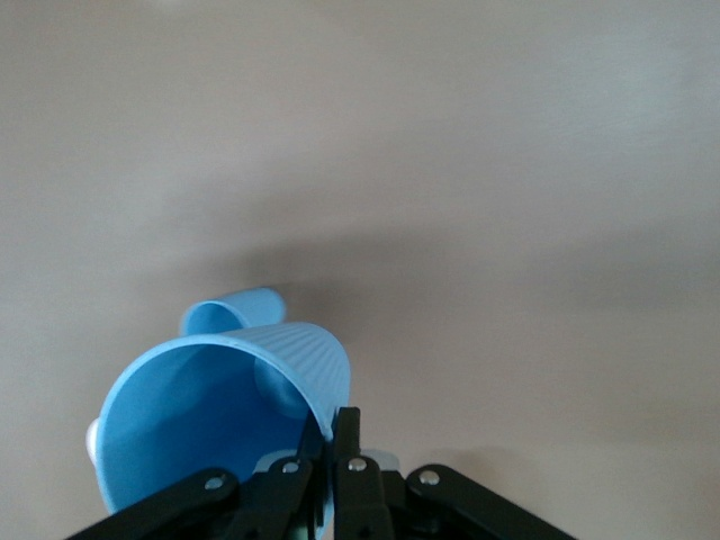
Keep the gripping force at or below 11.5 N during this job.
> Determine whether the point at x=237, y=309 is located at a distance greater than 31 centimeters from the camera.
yes
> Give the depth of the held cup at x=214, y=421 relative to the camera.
19.5 centimeters
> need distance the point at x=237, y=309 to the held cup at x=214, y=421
25.0 centimeters
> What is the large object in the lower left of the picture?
It is a light blue cup with a ribbed side.
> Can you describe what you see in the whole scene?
A black gripper reaches in from the bottom edge, with its fingers at the rim of a light blue ribbed cup. A smaller blue rounded object and bits of something white show behind the cup. The rest of the view is a plain, greyish-beige surface with soft shadows.
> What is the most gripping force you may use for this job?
I may use at most 11.5 N of gripping force.
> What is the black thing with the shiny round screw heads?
It is my gripper.
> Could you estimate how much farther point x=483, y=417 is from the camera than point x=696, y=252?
9.8 centimeters
